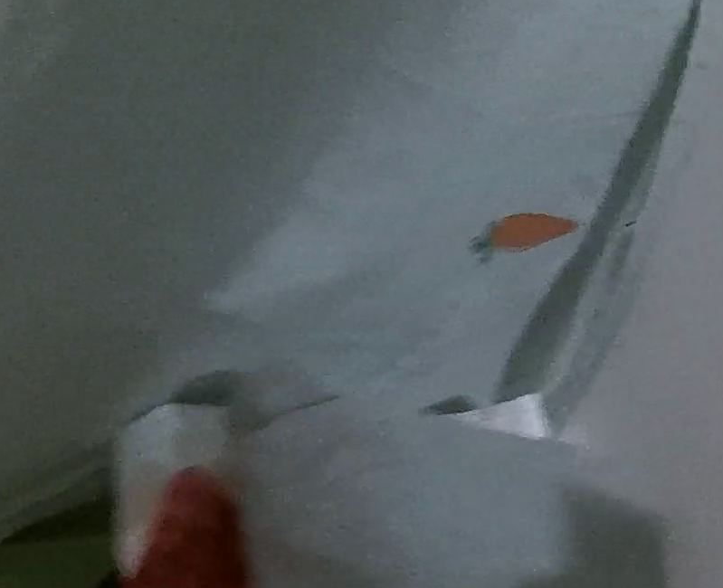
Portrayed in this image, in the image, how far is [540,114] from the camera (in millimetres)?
337

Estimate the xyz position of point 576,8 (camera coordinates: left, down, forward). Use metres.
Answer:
(-0.109, -0.148, 0.307)

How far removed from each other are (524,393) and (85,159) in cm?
30.4

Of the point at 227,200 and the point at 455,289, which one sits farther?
the point at 455,289

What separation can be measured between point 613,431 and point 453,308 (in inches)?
4.74

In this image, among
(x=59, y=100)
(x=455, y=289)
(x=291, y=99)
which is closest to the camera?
(x=59, y=100)

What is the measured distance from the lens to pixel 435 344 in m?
0.407

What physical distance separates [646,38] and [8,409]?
1.240 feet

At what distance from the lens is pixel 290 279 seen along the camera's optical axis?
33.5 cm

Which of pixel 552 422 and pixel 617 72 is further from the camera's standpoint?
pixel 552 422

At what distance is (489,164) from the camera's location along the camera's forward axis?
344 mm

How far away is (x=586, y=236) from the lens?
0.398 metres

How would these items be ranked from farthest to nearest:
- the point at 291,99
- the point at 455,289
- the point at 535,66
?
the point at 455,289 > the point at 535,66 > the point at 291,99

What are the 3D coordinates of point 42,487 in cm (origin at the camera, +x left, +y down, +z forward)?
(17.2, 9.9, 32.6)

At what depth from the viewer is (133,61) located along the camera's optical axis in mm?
230

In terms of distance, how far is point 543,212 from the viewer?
0.377 m

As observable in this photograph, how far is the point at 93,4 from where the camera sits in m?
0.211

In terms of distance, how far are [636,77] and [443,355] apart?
0.207 meters

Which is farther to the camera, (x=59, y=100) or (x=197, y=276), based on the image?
(x=197, y=276)

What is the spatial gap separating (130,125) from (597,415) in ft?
1.003

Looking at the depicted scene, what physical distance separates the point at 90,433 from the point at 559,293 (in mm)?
286

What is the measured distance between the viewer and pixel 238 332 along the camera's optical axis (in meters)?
0.341

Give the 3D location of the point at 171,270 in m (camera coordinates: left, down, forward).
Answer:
(0.083, -0.012, 0.294)
